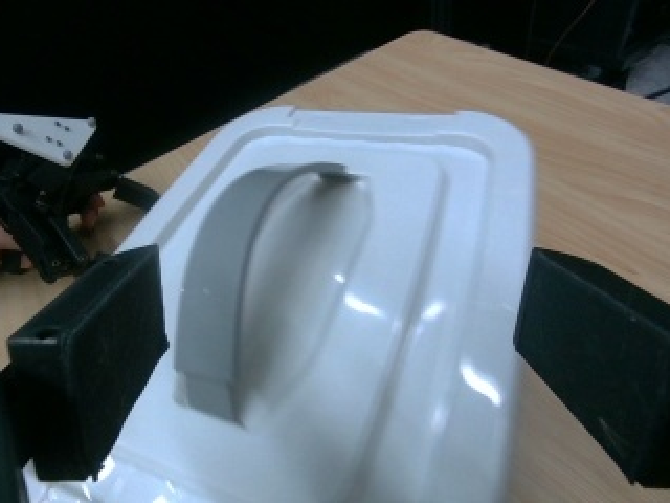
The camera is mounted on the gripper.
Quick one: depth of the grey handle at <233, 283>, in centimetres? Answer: 14.0 cm
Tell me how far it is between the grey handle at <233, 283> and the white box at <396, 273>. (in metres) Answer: 0.069 m
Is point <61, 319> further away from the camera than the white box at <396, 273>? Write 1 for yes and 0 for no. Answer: 0
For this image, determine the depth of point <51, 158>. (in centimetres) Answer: 29.8 cm
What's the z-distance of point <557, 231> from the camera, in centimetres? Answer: 34.9 cm
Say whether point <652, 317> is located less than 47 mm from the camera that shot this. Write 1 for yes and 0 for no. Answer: 0
